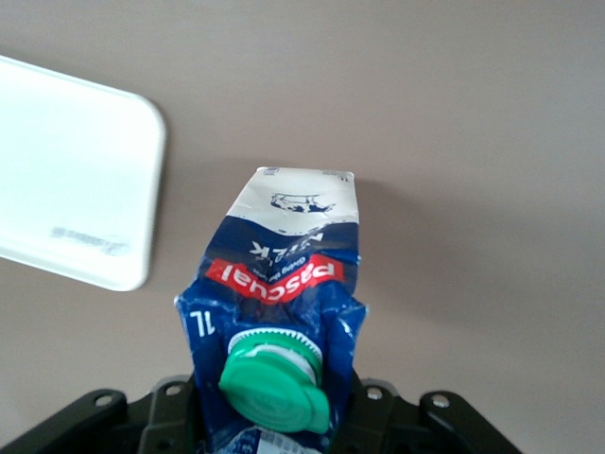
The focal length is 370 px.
Prompt: How wide is the green cap at column 271, row 374 where the fingers would close on it (inches)? Leave out the unit.
Response: 1.2

Prompt: Depth to the green cap at column 271, row 374, please. Give it in inches. Leave out the unit.
Response: 4.2

